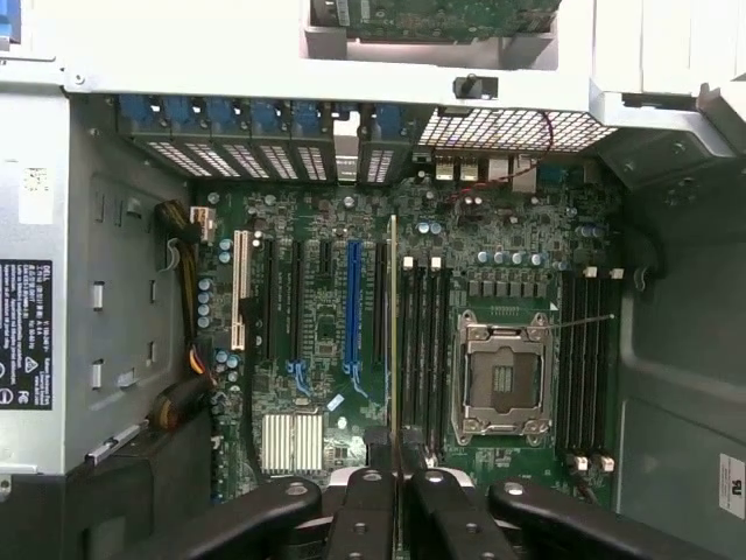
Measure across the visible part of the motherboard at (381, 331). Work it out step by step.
Actual size: about 31.8 cm
Opposite edges: (199, 329), (615, 334)
Apparent size = sqrt((615 - 199)^2 + (334 - 329)^2) = 416 px
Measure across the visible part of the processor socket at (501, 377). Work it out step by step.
Actual size: about 8.2 cm
Opposite edges: (500, 434), (503, 326)
Apparent size = sqrt((503 - 500)^2 + (434 - 326)^2) = 108 px
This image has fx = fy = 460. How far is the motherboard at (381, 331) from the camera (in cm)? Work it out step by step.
Distance = focal length * actual size / apparent size = 460 * 31.8 / 416 = 35.2 cm
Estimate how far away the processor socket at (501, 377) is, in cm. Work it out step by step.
Distance = focal length * actual size / apparent size = 460 * 8.2 / 108 = 34.9 cm
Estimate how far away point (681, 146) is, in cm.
23.6
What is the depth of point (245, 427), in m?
0.34
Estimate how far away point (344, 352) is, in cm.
34.6
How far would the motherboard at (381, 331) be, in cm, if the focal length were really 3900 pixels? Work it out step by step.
Distance = focal length * actual size / apparent size = 3900 * 31.8 / 416 = 298.1 cm
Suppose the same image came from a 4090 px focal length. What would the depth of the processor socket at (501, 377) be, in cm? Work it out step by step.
Distance = focal length * actual size / apparent size = 4090 * 8.2 / 108 = 310.5 cm
